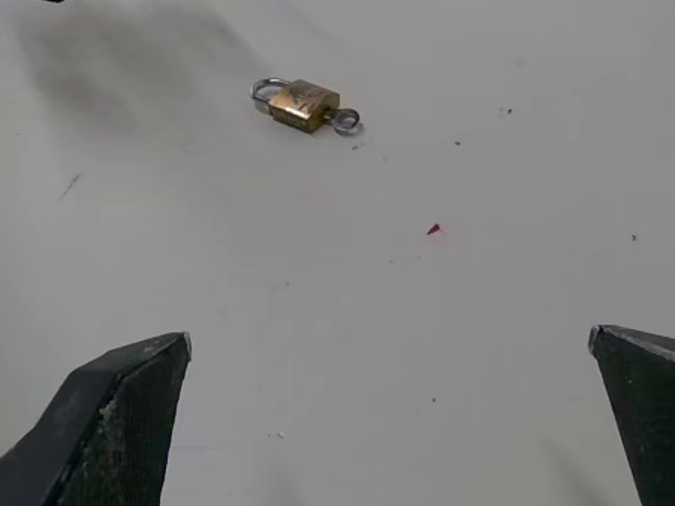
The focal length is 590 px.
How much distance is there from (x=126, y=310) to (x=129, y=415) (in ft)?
0.41

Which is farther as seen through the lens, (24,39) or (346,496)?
(24,39)

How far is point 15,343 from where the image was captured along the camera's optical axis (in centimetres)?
18.6

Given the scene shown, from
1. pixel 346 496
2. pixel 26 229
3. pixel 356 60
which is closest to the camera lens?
pixel 346 496

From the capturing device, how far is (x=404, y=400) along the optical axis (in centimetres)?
16.4

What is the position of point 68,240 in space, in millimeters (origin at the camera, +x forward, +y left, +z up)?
(217, 99, 5)

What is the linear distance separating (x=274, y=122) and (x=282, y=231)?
6.7 cm

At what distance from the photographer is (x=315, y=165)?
24.0 cm

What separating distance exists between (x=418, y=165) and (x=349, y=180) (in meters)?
0.03

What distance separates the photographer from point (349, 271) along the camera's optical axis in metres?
0.20

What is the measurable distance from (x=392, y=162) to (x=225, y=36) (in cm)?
13.0

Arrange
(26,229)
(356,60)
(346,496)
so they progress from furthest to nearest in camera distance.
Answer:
1. (356,60)
2. (26,229)
3. (346,496)

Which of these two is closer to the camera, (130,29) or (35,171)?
(35,171)

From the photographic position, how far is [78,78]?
28.9cm

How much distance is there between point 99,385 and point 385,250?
14.3 centimetres

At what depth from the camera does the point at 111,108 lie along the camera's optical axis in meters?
0.27

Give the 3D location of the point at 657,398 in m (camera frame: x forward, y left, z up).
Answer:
(0.082, -0.045, -0.021)

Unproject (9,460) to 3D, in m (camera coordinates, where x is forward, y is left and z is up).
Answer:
(0.060, 0.035, -0.022)

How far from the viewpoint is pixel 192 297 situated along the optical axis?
0.20m

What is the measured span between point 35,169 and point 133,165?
4.1cm

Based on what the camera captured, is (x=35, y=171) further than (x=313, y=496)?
Yes

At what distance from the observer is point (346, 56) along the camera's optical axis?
292 mm

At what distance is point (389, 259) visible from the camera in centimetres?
20.3
